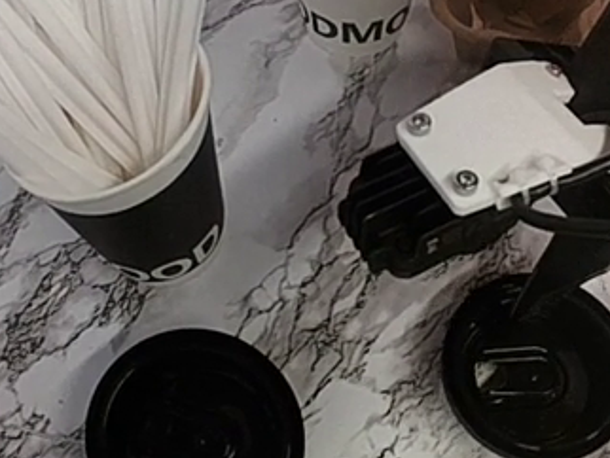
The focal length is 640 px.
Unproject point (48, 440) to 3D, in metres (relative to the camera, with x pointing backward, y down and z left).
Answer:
(-0.281, 0.099, 0.125)

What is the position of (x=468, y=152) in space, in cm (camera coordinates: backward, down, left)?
(-17.9, -2.2, -4.7)

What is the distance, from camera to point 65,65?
233mm

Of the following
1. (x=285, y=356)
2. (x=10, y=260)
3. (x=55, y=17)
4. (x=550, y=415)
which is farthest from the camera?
(x=10, y=260)

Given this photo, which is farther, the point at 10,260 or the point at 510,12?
the point at 510,12

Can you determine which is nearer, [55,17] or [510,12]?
[55,17]

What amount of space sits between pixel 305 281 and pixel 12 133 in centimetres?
15.7

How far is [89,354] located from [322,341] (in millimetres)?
115

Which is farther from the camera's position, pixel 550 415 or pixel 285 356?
pixel 285 356

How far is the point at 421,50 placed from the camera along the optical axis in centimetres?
37.6

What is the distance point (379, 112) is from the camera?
355 mm

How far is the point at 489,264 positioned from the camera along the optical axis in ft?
1.011

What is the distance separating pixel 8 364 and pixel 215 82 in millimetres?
197

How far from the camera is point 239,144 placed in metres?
0.351

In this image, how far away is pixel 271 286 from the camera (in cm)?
31.0

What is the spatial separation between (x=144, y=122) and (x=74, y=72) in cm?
3.5

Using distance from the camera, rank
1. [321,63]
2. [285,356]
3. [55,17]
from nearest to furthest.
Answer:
[55,17] < [285,356] < [321,63]

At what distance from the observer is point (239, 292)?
31.0cm

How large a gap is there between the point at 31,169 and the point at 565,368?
23.8 cm

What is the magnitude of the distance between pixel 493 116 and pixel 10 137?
161mm

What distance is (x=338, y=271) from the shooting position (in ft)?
1.022

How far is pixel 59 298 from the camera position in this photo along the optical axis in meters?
0.314

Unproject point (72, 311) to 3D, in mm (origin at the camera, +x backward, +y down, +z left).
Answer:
(-311, 41, 119)
